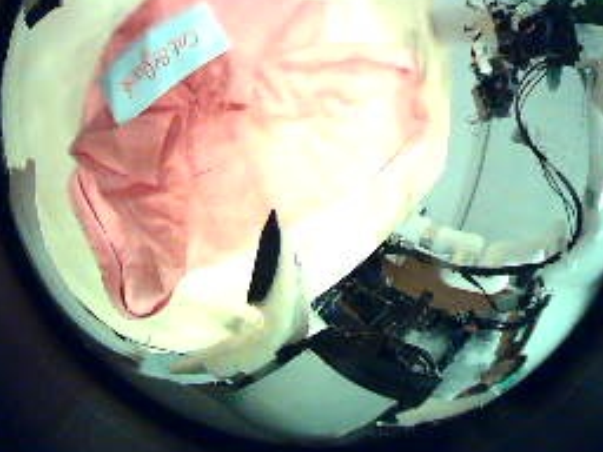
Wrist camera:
Prompt: For this image, is the camera closer to the spot at pixel (401, 187) or not, when compared with the spot at pixel (297, 10)? True or false?
Response: false

Prompt: For this image, is the camera closer to the spot at pixel (451, 27) or not, when compared with the spot at pixel (425, 191)? True or false?
Response: true

Prompt: For this image, is the camera closer to the spot at pixel (380, 151) or not, when compared with the spot at pixel (210, 189)? True or false?
Response: false

Prompt: how far away is the spot at pixel (420, 12) from the camera in this shot
Use a full sentence.
Response: From where the picture was taken, the spot at pixel (420, 12) is about 13.9 centimeters away.

Prompt: distance the spot at pixel (451, 27) and the spot at pixel (297, 10)
Use a full sentence.
Response: Between the spot at pixel (451, 27) and the spot at pixel (297, 10), the distance is 49.2 centimeters.

Prompt: Estimate how far the spot at pixel (380, 151) lies from the spot at pixel (210, 189) in the physical scene. Use a full sentence.
Response: The vector from the spot at pixel (210, 189) to the spot at pixel (380, 151) has a length of 25.9 centimeters.

Prompt: Measure how far the spot at pixel (401, 187) and the spot at pixel (420, 12) are from each other. Use a full sentence.
Response: The real-world distance between the spot at pixel (401, 187) and the spot at pixel (420, 12) is approximately 46.4 centimeters.

